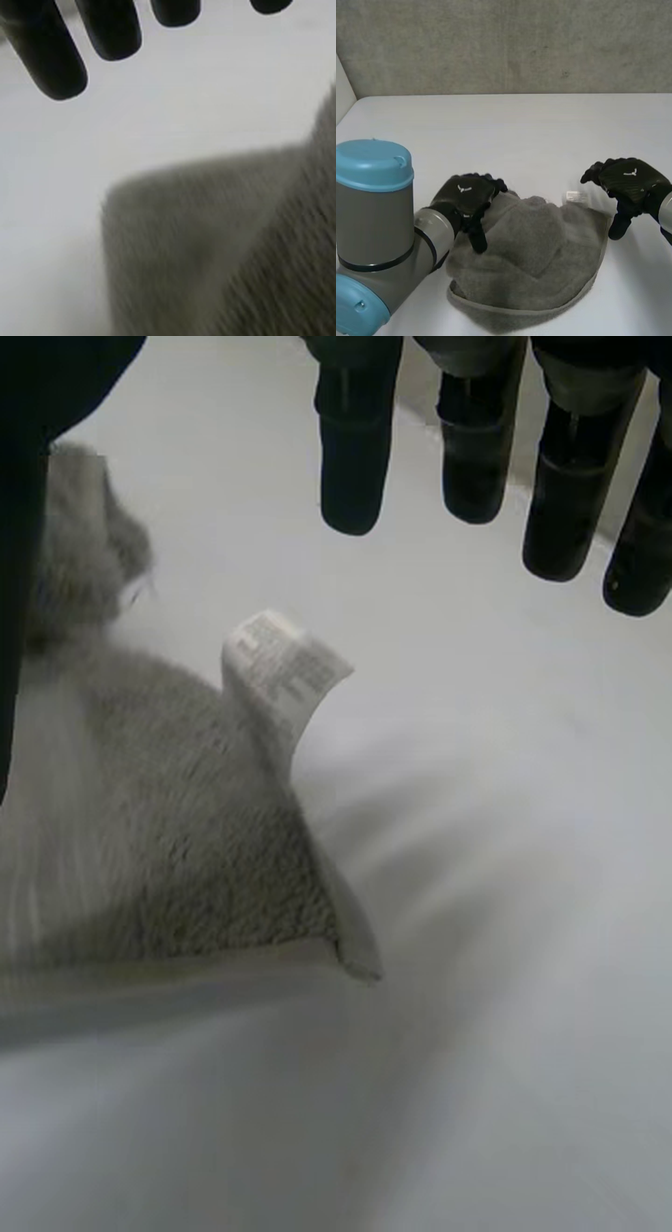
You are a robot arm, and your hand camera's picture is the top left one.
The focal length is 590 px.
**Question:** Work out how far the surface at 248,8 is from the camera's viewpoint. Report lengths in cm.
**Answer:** Around 63.4 centimetres

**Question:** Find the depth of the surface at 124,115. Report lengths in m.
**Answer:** Around 0.457 metres

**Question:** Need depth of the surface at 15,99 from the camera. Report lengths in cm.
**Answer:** Around 53.8 centimetres

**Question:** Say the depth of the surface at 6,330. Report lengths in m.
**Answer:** Around 0.265 metres

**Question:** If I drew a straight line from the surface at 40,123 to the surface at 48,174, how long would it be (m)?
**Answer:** Around 0.091 metres

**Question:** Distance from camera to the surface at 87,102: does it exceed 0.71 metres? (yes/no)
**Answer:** No

